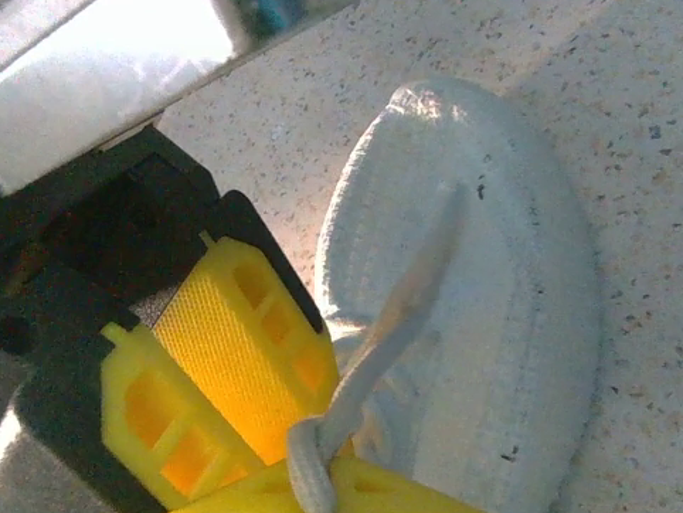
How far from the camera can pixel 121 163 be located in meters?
0.106

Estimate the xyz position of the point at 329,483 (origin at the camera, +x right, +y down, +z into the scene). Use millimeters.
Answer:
(-2, 32, 76)

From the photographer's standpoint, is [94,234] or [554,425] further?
[554,425]

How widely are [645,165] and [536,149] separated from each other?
36mm

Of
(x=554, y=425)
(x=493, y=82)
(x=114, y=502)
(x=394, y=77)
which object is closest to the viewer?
(x=114, y=502)

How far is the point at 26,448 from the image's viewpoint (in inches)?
2.76

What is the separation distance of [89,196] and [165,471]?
5.0 cm

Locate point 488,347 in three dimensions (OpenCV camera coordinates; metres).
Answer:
(0.041, 0.026, 0.158)

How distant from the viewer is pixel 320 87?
0.271 m

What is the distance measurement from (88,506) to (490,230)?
131 millimetres

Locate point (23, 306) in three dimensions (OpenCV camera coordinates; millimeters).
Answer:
(-47, 7, 79)

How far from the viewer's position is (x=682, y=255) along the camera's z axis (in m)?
0.165

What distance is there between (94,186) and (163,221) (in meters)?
0.015

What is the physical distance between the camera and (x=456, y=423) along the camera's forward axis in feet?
0.507

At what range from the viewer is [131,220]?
110 mm

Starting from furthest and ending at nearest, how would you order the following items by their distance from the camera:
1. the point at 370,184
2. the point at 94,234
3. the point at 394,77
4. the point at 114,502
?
the point at 394,77, the point at 370,184, the point at 94,234, the point at 114,502

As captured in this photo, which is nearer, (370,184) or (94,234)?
(94,234)

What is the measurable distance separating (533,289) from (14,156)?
134mm

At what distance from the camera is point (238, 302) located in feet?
0.374

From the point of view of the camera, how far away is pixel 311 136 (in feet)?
0.872

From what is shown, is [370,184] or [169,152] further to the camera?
[370,184]

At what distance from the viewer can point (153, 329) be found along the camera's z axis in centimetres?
11.9

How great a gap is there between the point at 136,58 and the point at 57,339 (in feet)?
0.147
